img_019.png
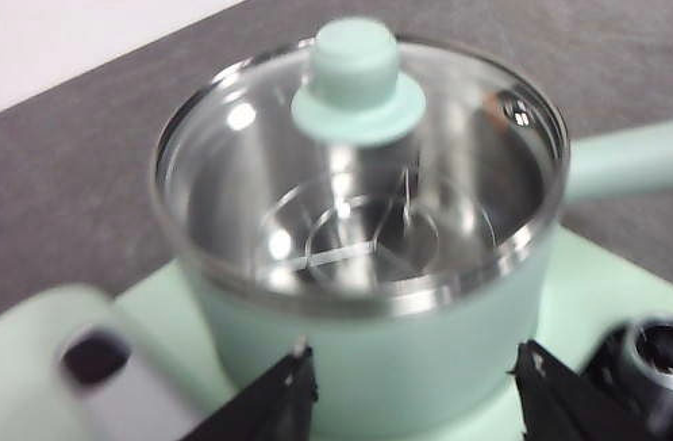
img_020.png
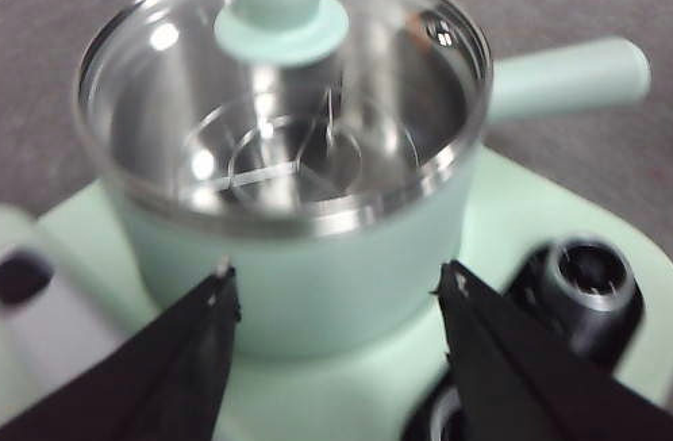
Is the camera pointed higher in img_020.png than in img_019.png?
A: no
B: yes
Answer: A
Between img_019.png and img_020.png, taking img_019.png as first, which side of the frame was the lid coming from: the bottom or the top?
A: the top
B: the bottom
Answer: B
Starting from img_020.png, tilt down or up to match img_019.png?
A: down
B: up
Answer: B
